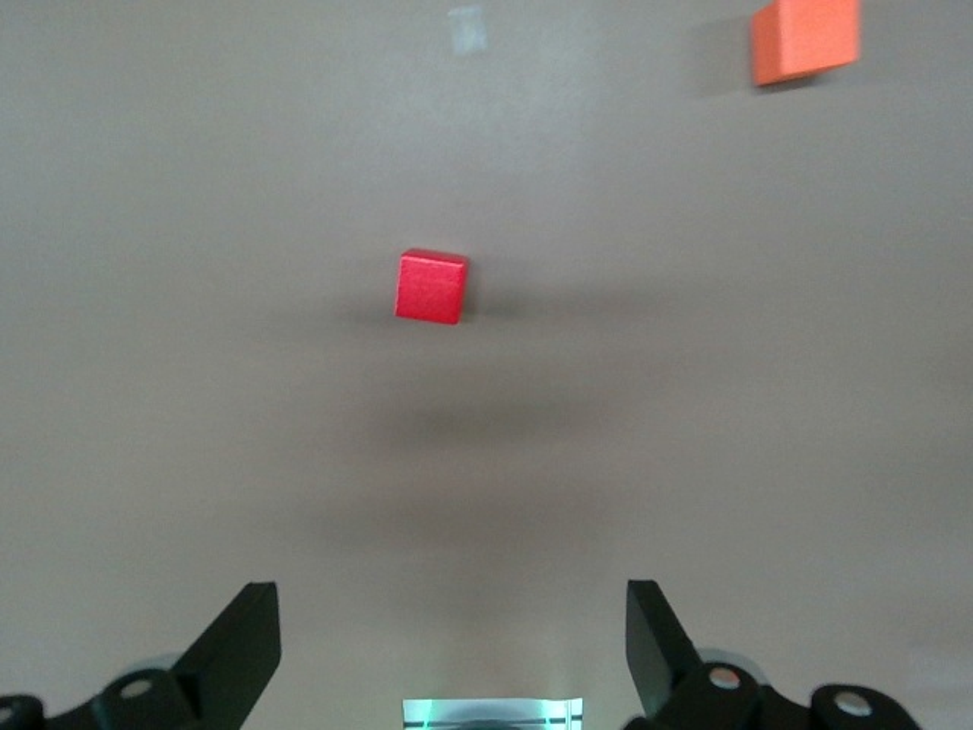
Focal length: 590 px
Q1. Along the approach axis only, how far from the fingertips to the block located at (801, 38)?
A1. 25cm.

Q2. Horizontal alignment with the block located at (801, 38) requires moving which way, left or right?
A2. Right.

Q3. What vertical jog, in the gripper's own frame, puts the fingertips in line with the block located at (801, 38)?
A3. Up by 26cm.

